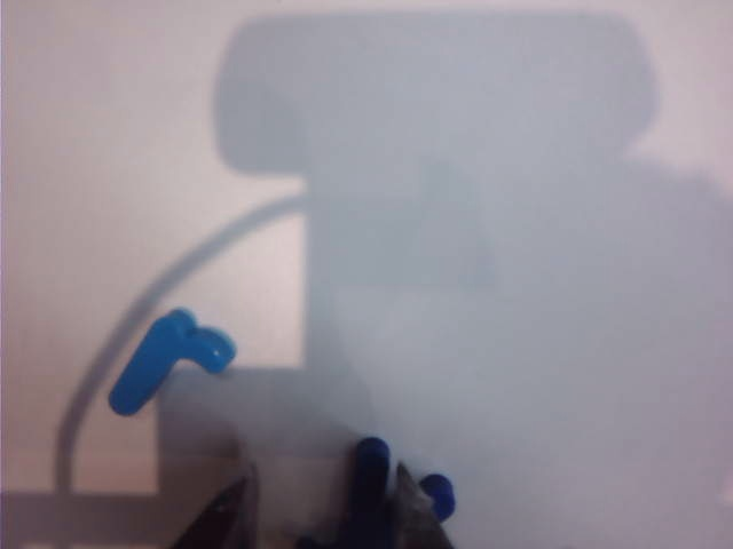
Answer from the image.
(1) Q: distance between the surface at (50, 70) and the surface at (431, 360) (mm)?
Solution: Roughly 92 millimetres
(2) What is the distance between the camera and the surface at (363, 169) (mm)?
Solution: Roughly 100 millimetres
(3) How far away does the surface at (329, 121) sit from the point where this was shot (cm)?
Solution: Roughly 9.8 centimetres
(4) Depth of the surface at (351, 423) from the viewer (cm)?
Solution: Roughly 10.8 centimetres
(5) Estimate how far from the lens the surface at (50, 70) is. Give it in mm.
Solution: Roughly 98 millimetres
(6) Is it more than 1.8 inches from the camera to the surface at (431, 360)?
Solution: Yep
